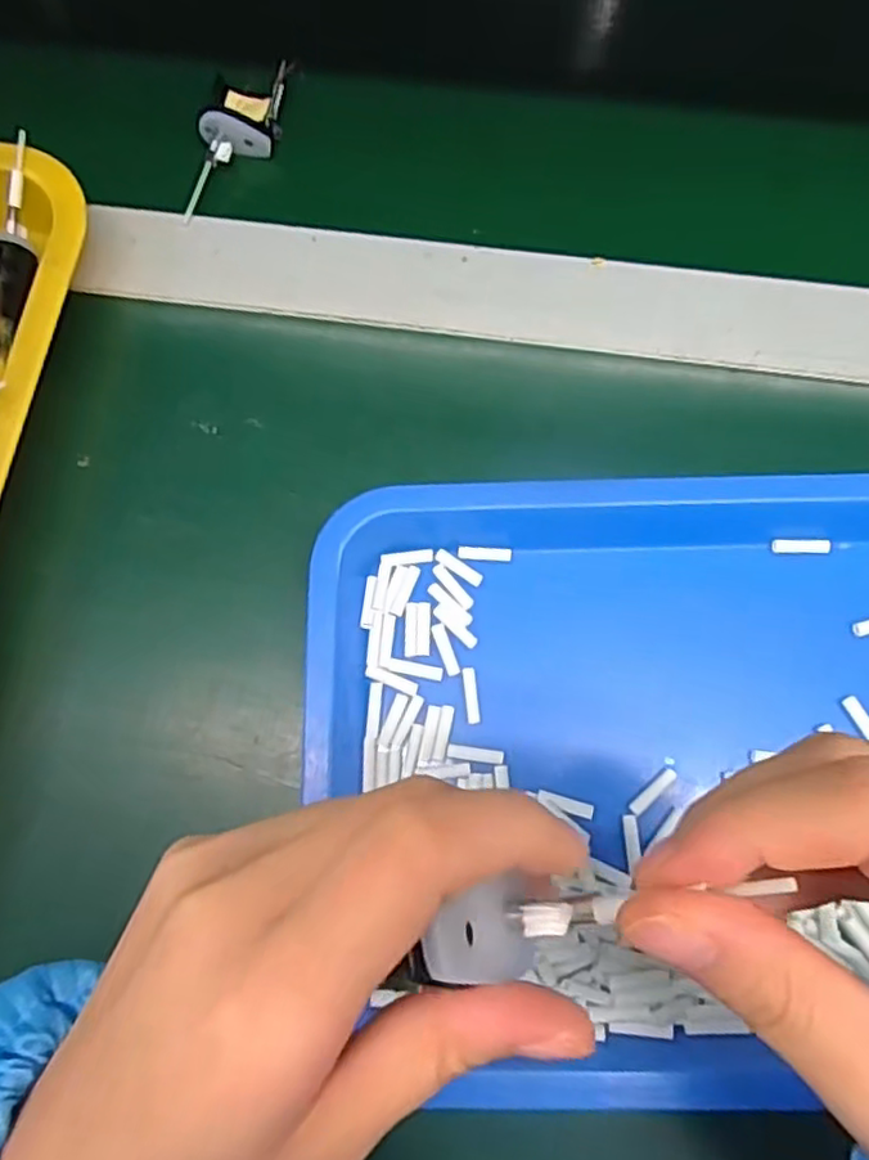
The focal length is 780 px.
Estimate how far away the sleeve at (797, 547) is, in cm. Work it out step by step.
Opposite edges: (770, 546), (831, 546)
True span: about 2.6 cm
Span in the image = 831 - 770 = 61 px
Depth = focal length * true span / span in the image = 780 * 2.6 / 61 = 33.2 cm
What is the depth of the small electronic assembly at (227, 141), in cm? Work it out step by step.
Opposite edges: (288, 61), (184, 220)
True span: about 9.5 cm
Span in the image = sqrt((288 - 184)^2 + (220 - 61)^2) = 190 px
Depth = focal length * true span / span in the image = 780 * 9.5 / 190 = 39.0 cm
